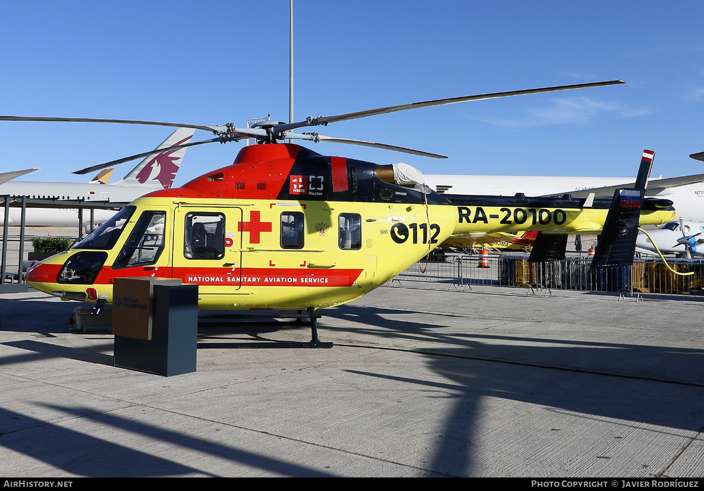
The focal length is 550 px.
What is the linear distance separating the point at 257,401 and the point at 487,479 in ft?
9.20

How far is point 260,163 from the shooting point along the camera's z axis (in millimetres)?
9461

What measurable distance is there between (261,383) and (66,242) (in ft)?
55.0

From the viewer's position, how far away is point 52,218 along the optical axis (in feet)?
146

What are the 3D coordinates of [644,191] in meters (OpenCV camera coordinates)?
(5.45, -1.00, 10.29)

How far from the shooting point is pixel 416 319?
1234cm

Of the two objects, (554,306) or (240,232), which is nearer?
(240,232)

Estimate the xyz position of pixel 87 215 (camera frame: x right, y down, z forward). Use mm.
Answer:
(-23327, -2661, 48656)

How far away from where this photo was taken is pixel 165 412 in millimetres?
5492

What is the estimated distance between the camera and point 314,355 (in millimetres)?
8492

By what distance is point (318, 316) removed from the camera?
9.61 meters

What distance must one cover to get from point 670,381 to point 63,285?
8935 millimetres

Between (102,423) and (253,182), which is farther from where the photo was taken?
(253,182)

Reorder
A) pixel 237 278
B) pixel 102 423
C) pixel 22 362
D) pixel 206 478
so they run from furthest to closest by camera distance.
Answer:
pixel 237 278
pixel 22 362
pixel 102 423
pixel 206 478

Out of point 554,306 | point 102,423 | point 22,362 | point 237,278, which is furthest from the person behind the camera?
point 554,306

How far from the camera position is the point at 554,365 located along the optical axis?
7777mm

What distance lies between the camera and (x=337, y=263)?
9492 millimetres

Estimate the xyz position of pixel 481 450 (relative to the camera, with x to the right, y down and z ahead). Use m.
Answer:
(1.07, 1.68, 4.54)

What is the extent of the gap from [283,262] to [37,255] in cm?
1300

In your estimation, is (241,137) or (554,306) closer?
(241,137)

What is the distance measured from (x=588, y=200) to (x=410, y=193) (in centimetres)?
366

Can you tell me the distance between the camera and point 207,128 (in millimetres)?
8797

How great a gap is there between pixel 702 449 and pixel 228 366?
5569 mm
